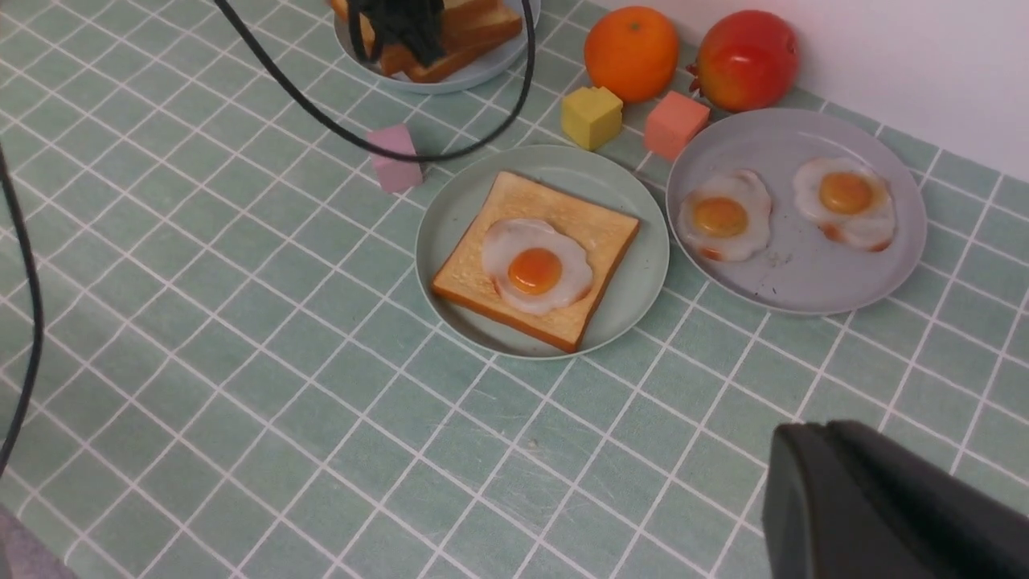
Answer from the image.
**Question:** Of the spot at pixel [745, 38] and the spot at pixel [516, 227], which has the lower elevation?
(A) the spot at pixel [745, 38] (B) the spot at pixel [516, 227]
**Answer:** B

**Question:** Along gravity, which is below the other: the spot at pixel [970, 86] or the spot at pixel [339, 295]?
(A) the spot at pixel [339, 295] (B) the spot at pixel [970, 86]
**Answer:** A

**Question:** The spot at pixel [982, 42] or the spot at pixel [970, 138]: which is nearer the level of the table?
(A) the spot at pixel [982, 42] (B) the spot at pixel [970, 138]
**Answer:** B

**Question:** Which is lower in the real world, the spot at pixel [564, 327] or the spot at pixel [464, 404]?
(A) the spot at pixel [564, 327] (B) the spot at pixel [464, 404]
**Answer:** B

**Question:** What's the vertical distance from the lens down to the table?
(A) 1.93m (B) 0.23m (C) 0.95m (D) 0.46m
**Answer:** D

